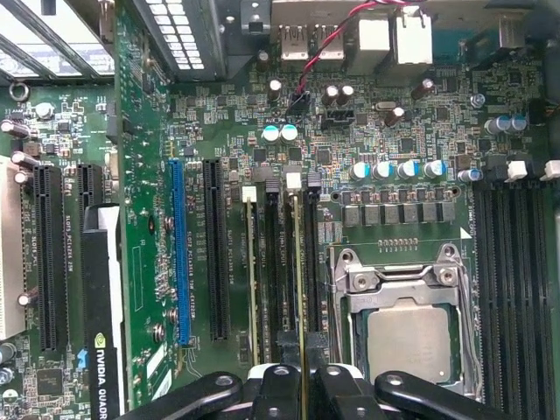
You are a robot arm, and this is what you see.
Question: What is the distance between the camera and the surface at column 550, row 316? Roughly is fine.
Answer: Estimated at 7 inches.

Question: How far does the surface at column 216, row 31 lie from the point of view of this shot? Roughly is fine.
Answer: About 6 inches from the camera.

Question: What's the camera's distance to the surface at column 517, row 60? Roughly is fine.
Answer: Close to 8 inches.

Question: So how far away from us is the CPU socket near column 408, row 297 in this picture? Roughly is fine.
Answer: Maybe 7 inches.

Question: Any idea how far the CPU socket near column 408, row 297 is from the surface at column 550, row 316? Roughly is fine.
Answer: Around 3 inches, point to point.

